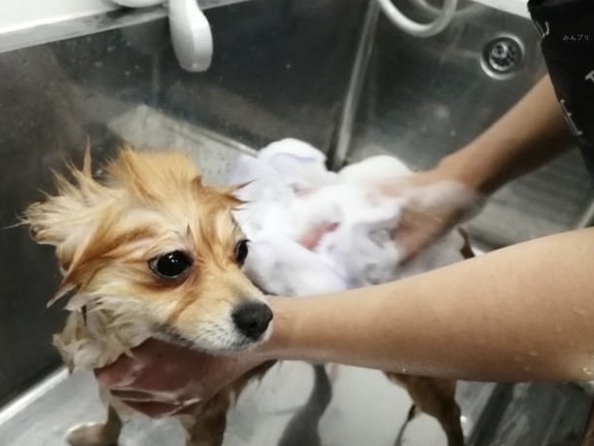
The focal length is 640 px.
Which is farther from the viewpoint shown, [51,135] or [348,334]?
[51,135]

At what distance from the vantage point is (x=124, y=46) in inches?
36.6

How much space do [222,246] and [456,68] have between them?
84cm

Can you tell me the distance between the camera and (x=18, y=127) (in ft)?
2.71

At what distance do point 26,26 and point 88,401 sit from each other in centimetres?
61

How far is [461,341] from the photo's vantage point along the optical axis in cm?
59

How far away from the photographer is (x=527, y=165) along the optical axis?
100cm

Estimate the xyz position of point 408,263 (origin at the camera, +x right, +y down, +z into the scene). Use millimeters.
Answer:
(181, 66, 1051)

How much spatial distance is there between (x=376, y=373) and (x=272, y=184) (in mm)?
445

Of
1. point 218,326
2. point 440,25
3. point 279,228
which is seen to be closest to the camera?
point 218,326

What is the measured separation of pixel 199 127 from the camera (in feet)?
3.67

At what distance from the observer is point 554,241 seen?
1.86 ft

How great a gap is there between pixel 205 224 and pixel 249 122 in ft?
1.87

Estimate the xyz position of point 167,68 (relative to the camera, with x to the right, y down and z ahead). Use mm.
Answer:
(-204, -243, 1007)

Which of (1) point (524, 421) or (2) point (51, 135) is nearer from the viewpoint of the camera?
(2) point (51, 135)

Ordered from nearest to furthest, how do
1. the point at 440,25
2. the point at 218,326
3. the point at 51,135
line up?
1. the point at 218,326
2. the point at 51,135
3. the point at 440,25

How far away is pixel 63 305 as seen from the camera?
1.01m

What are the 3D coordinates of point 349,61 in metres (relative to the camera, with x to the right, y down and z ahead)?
(0.12, -0.36, 1.43)

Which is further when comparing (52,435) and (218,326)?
(52,435)

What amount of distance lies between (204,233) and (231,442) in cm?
54

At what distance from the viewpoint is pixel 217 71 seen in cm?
111

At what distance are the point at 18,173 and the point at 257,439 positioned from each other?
1.95 feet

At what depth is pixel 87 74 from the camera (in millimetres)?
895
